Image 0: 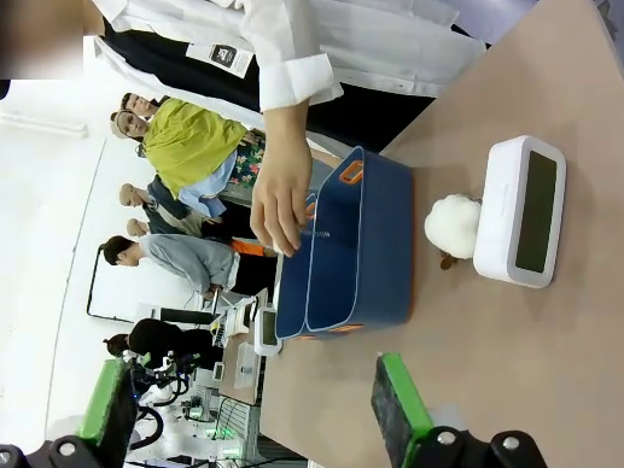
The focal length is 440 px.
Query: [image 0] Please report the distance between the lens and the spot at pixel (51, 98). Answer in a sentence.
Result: The spot at pixel (51, 98) sits 399.2 cm from the camera.
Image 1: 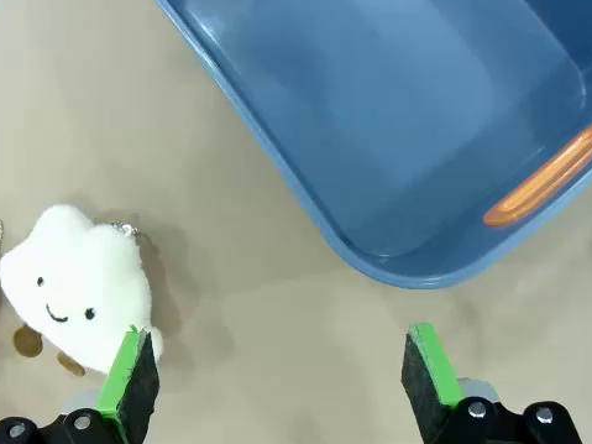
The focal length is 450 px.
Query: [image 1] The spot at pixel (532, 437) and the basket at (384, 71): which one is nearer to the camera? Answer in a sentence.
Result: The spot at pixel (532, 437) and the basket at (384, 71) differ in depth, and the closer of them is the spot at pixel (532, 437).
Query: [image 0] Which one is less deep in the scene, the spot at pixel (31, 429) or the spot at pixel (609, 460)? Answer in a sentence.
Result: When the spot at pixel (31, 429) and the spot at pixel (609, 460) are compared by distance to the camera, the closer is the spot at pixel (609, 460).
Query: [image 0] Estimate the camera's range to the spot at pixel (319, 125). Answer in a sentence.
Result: The distance from the camera to the spot at pixel (319, 125) is 83.4 cm.
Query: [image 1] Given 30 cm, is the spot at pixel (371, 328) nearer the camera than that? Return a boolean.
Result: True
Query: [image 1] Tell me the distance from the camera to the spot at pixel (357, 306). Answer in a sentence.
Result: As far as I can tell, the spot at pixel (357, 306) is 23.6 cm from the camera.
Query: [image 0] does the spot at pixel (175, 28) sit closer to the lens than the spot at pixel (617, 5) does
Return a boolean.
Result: True
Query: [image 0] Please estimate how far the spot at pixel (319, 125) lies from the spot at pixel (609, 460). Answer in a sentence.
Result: The real-world distance between the spot at pixel (319, 125) and the spot at pixel (609, 460) is approximately 73.1 cm.
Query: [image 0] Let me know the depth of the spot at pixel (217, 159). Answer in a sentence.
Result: The spot at pixel (217, 159) sits 221.0 cm from the camera.
